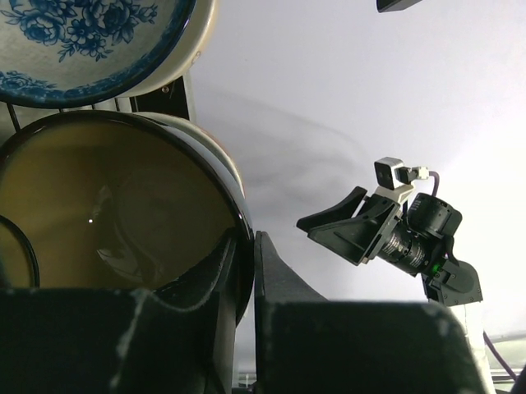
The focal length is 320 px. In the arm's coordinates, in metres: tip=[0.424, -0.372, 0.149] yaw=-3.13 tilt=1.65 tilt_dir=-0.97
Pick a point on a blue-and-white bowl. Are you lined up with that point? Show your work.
Blue-and-white bowl: at (71, 53)
Going straight down, the gripper lands at: (39, 261)
Error right in the image ≈ -0.093 m, ignoring height (the point only appears right of the landing spot because of the viewpoint)
Error up in the image ≈ 0.022 m
Image right, in the arm's axes = (cos(yaw), sin(yaw)) = (cos(-3.13), sin(-3.13)) = (-1.000, -0.012)
Image up, in the arm's axes = (-sin(yaw), cos(yaw)) = (0.012, -1.000)
Move = error right · image right + error up · image up = -0.093 · (-1.000, -0.012) + 0.022 · (0.012, -1.000) = (0.093, -0.021) m
New position = tip + move = (0.424, -0.372) + (0.093, -0.021) = (0.517, -0.393) m
Distance to move = √(0.093² + (-0.021)²) = 0.095 m
Lined up (within 0.02 m)? 0.095 ≥ 0.02, so no
